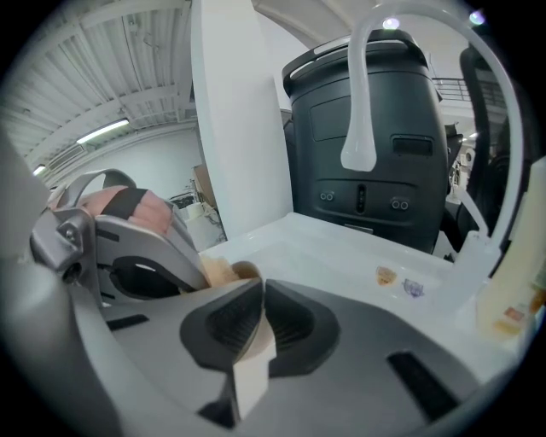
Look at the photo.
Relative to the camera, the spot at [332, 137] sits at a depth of 13 in.
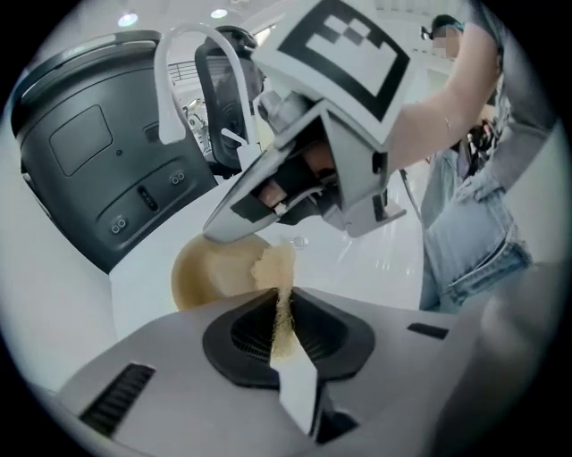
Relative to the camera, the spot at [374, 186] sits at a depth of 3 in.
